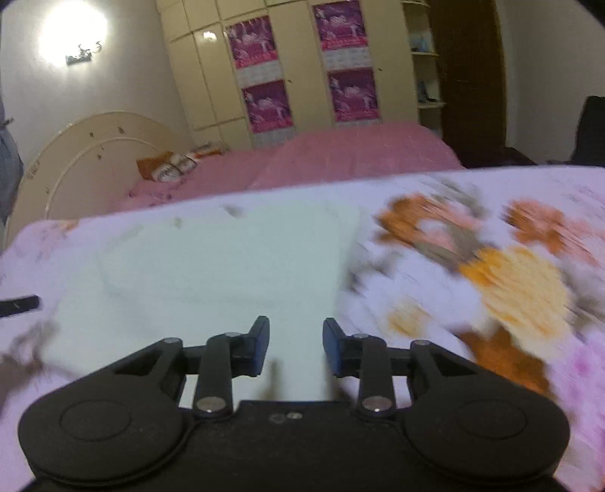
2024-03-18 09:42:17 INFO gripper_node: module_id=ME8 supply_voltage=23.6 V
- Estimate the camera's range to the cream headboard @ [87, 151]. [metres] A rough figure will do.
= 1.2
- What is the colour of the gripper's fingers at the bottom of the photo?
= Black
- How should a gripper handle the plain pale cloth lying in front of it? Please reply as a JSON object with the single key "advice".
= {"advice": "Pinch a raised edge or fold gently, then lift slowly so that the cloth underneath is not dragged along."}
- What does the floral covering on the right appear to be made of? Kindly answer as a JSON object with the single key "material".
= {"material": "fabric"}
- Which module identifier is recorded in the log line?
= The recorded module identifier is ME8.
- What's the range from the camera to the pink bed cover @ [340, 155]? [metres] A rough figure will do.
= 1.3
